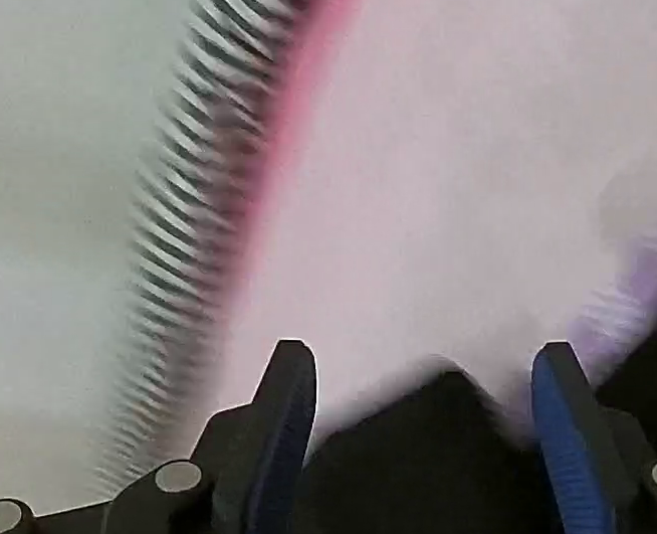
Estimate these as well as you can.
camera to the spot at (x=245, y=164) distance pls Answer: 481 mm
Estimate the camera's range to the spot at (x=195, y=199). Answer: 489 mm
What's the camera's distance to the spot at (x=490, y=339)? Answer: 194 mm
